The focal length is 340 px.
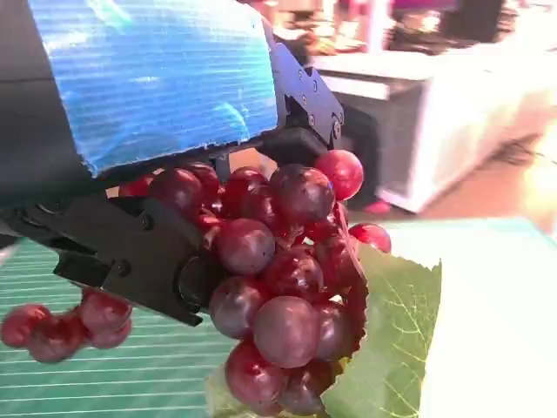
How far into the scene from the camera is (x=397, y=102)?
1530mm

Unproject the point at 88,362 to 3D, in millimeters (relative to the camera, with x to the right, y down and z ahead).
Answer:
(-144, 115, 257)

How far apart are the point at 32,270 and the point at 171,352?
19.5cm

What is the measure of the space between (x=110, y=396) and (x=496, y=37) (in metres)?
2.577

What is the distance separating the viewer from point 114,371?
0.816 feet

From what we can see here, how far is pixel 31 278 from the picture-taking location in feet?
1.100

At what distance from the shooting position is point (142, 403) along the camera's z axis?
0.744 feet

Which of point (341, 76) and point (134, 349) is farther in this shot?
point (341, 76)

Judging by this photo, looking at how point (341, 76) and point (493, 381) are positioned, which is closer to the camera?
point (493, 381)

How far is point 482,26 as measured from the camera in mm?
2035

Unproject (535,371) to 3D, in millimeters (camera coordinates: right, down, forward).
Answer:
(178, 110, 233)

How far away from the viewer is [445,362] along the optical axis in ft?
0.789

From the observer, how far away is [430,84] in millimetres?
1433

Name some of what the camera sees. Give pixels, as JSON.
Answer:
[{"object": "grapes", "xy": [283, 279]}]

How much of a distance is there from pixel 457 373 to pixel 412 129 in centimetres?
149.6

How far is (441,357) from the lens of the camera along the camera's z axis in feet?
0.800

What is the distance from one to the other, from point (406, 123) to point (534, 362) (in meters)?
1.472
